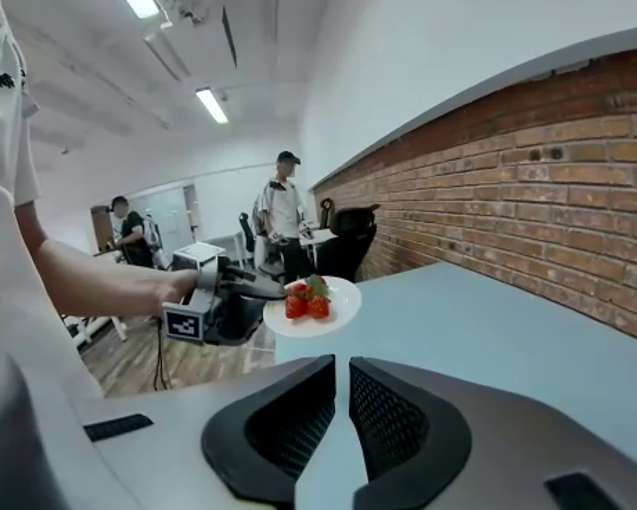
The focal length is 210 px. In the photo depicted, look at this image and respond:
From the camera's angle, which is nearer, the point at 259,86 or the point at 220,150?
the point at 259,86

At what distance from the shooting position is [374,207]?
3.501ft

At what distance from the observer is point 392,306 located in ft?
2.02

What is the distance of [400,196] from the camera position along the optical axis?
1.20m

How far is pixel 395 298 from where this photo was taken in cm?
66.5

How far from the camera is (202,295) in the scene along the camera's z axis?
0.28 m

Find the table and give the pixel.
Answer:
[549,341]

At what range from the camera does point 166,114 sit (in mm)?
3134

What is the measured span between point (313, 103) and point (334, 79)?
39.88 inches

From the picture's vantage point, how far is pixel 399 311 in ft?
1.93

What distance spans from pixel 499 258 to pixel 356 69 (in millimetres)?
1421

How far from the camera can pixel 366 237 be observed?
1189mm

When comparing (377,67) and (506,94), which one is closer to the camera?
(506,94)

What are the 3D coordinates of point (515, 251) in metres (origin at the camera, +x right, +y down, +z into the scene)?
(0.657, -0.011, 0.525)

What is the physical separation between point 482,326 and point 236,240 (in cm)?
451.0

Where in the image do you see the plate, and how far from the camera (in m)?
(341, 302), 0.311 m

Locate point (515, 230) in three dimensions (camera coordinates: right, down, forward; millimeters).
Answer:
(647, -81, 515)

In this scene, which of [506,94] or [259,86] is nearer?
[506,94]

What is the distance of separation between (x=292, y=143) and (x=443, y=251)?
4.27 meters

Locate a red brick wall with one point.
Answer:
(618, 203)
